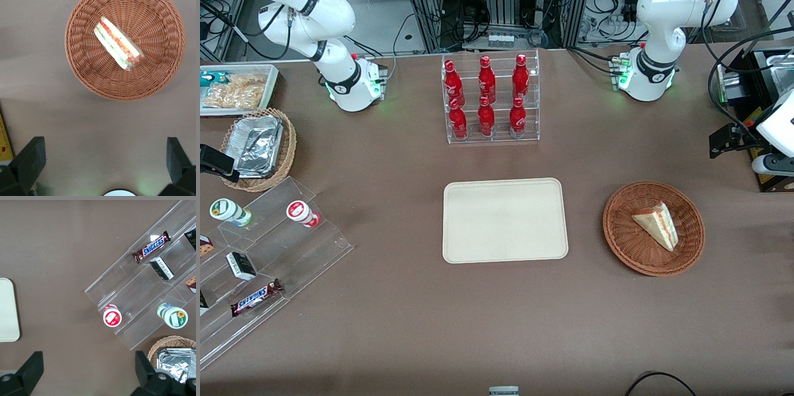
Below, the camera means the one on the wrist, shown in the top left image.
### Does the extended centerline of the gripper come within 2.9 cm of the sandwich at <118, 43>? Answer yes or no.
no

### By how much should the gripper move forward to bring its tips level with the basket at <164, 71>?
approx. 38.1 cm

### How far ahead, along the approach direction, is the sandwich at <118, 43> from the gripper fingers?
approx. 31.4 cm

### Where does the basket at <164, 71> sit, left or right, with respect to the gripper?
right

